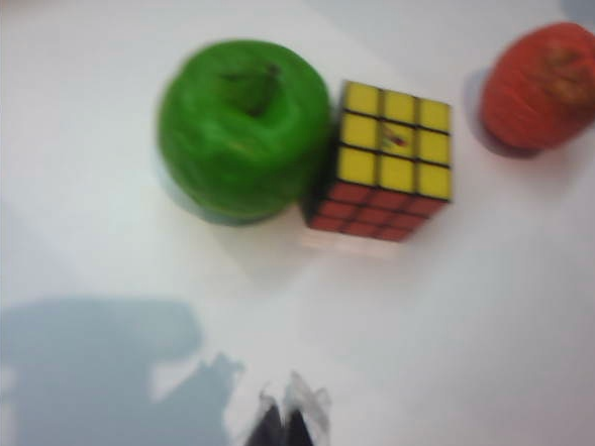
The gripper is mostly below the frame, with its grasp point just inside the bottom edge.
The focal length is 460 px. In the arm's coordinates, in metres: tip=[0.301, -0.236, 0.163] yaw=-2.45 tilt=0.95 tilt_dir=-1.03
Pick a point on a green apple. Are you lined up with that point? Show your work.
Green apple: at (244, 115)
Spot straight below the gripper: (245, 438)
Gap right in the image ≈ -0.015 m
Gap up in the image ≈ 0.121 m
Image right, in the arm's axes = (cos(yaw), sin(yaw)) = (cos(-2.45), sin(-2.45)) = (-0.770, -0.638)
Image up, in the arm's axes = (-sin(yaw), cos(yaw)) = (0.638, -0.770)
Move = gap right × image right + gap up × image up = -0.015 × (-0.770, -0.638) + 0.121 × (0.638, -0.770) = (0.089, -0.084) m
Goal = tip + move = (0.301, -0.236) + (0.089, -0.084) = (0.390, -0.320) m
Length of the move = √(0.089² + (-0.084)²) = 0.122 m
Lined up (within 0.02 m)? 0.122 ≥ 0.02, so no
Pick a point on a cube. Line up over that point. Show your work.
Cube: at (384, 181)
Spot straight below the gripper: (245, 438)
Gap right in the image ≈ 0.049 m
Gap up in the image ≈ 0.106 m
Image right, in the arm's axes = (cos(yaw), sin(yaw)) = (cos(-2.45), sin(-2.45)) = (-0.770, -0.638)
Image up, in the arm's axes = (-sin(yaw), cos(yaw)) = (0.638, -0.770)
Move = gap right × image right + gap up × image up = 0.049 × (-0.770, -0.638) + 0.106 × (0.638, -0.770) = (0.030, -0.113) m
Goal = tip + move = (0.301, -0.236) + (0.030, -0.113) = (0.331, -0.349) m
Length of the move = √(0.030² + (-0.113)²) = 0.117 m
Already lined up (within 0.02 m)? 0.117 ≥ 0.02, so no
